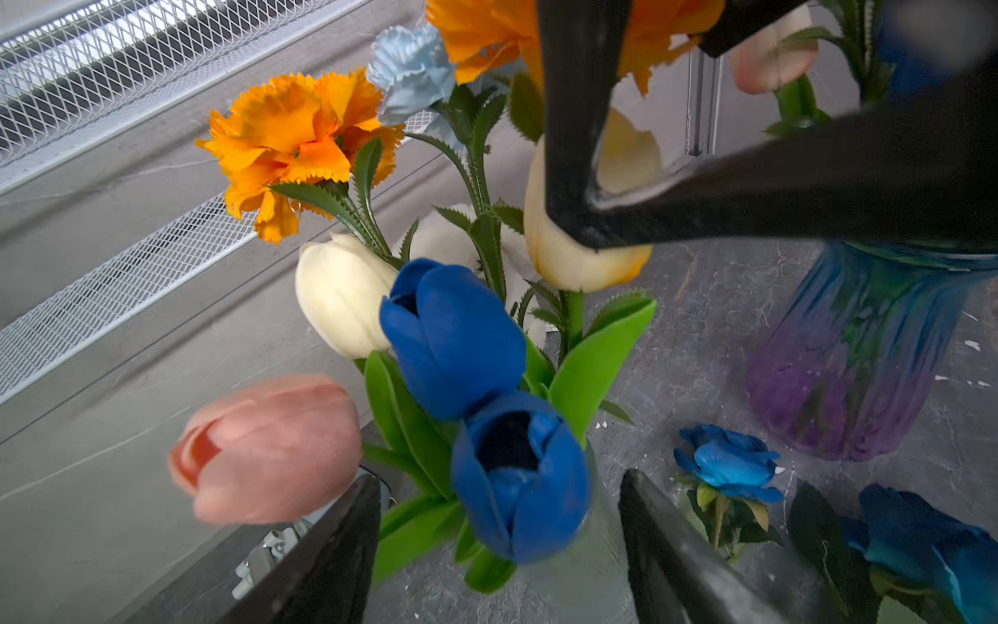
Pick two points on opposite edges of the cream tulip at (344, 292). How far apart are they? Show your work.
Actual size ≈ 4.2 cm
Opposite edges: (338, 352), (350, 235)
Size in pixels = sqrt((350 - 338)^2 + (352 - 235)^2) = 118 px
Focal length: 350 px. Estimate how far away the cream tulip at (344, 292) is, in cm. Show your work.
Distance = focal length * actual size / size in pixels = 350 * 4.2 / 118 = 12.5 cm
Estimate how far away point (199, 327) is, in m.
0.35
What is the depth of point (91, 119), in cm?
25.2
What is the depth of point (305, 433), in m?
0.10
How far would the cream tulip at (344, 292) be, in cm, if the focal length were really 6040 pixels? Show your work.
Distance = focal length * actual size / size in pixels = 6040 * 4.2 / 118 = 215.0 cm
